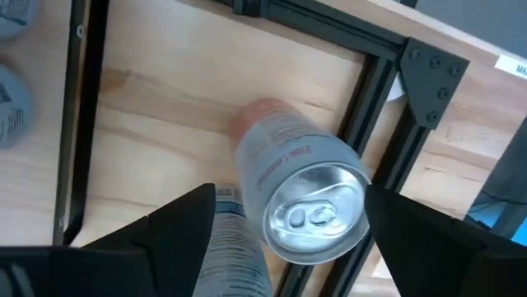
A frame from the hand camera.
Scrolling through this picture from its upper end, which of the black frame rail at (431, 68) or the can at (305, 181) do you come across first? Return JSON.
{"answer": "the black frame rail"}

Is the can at (305, 181)'s pixel column index in the image lower than the black frame rail at (431, 68)'s? Return JSON.
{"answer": "yes"}

Suppose the can at (305, 181) stays put and the black frame rail at (431, 68) gets nudged toward it. Seen from the camera, does the black frame rail at (431, 68) slide left or right? Return JSON.
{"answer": "left"}

